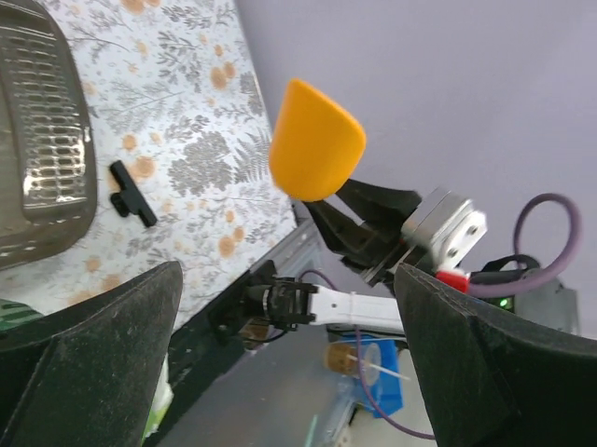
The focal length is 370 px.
Question: For someone being photographed and looking back at this camera, is the black clip on their right or left?
Answer: Right

Question: If someone blew on the black clip from the side facing away from the middle of the photo, which way would it drift in the image, right or left?
Answer: Right

